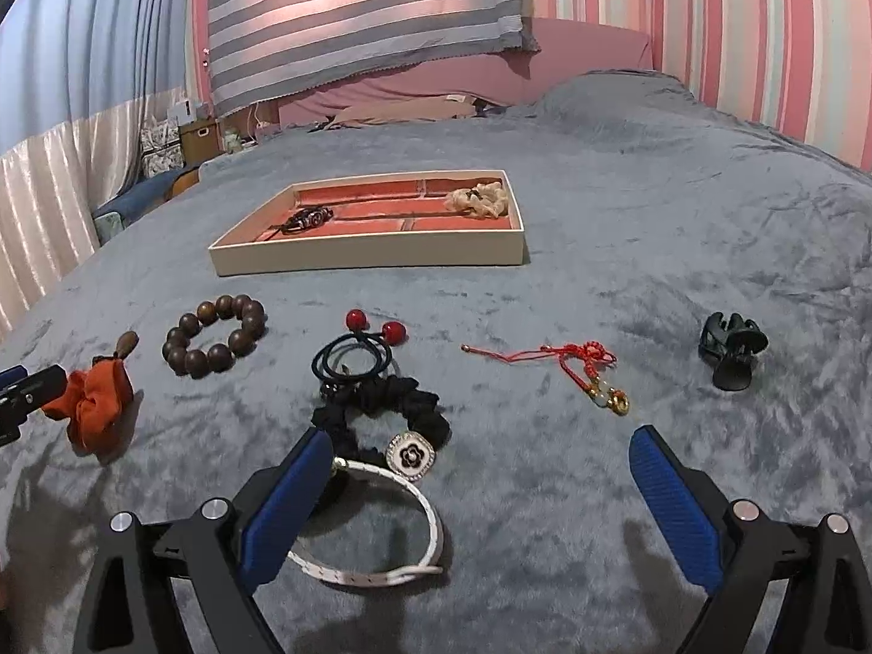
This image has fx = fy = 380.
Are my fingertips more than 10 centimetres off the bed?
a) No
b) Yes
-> a
